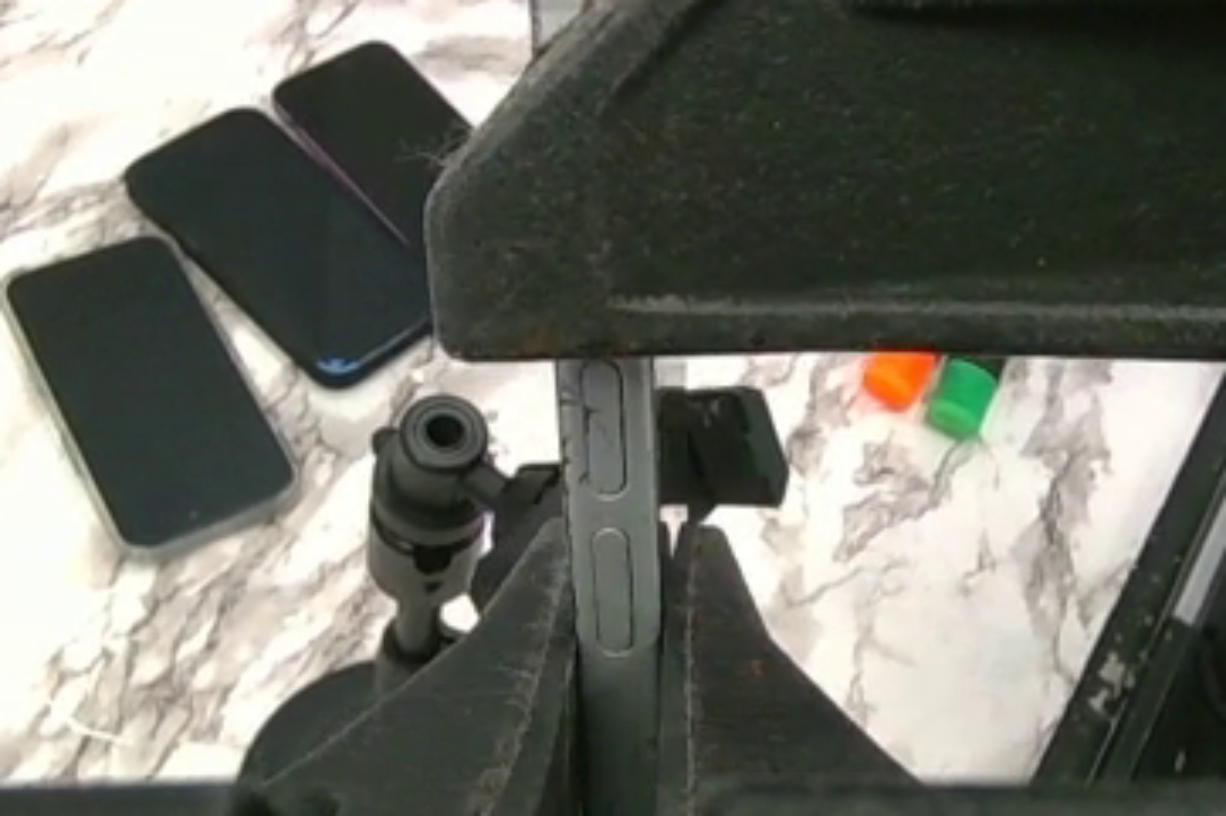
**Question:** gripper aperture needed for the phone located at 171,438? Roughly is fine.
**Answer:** 3 inches.

